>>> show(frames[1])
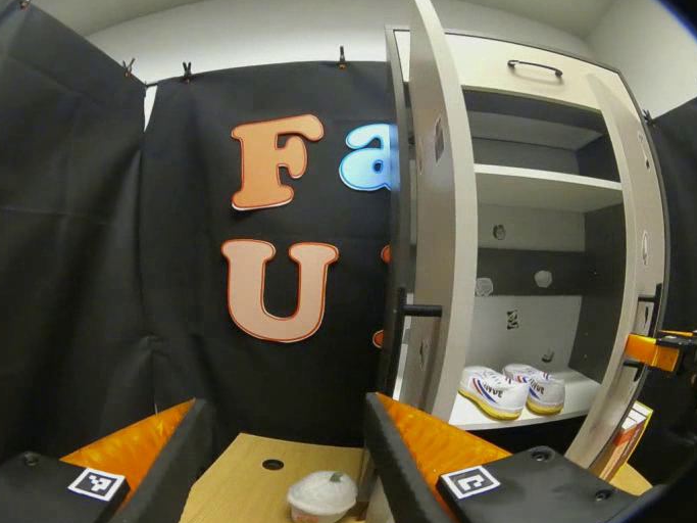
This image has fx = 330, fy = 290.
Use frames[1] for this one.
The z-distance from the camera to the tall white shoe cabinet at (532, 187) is 0.54m.
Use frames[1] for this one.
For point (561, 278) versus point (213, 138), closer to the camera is point (561, 278).
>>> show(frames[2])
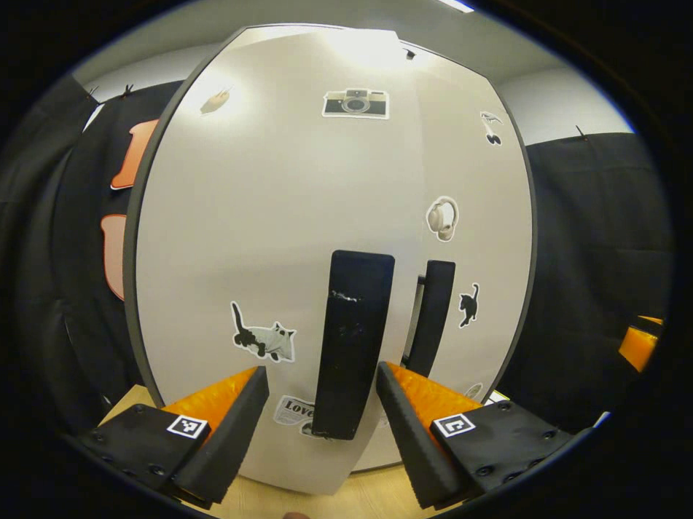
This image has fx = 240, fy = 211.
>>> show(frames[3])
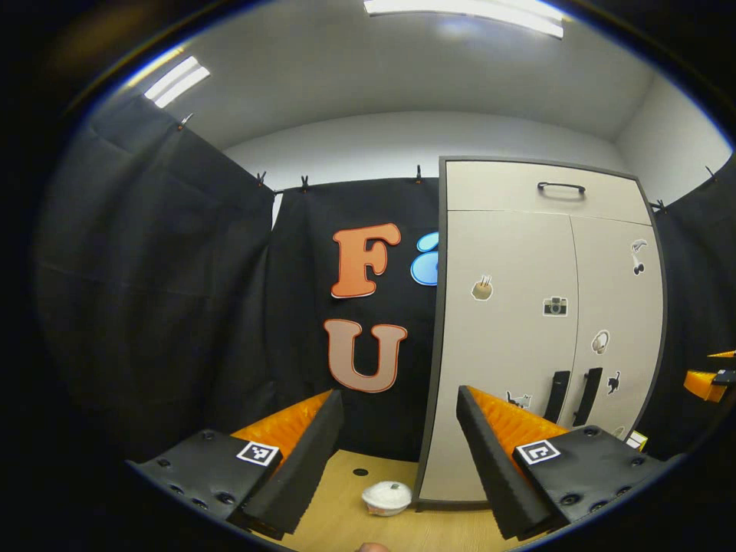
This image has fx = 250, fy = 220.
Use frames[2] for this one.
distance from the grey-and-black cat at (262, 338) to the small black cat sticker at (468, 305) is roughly 0.20m
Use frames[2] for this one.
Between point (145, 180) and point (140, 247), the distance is 0.07m.
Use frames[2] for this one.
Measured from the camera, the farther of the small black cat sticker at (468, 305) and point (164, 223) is the small black cat sticker at (468, 305).
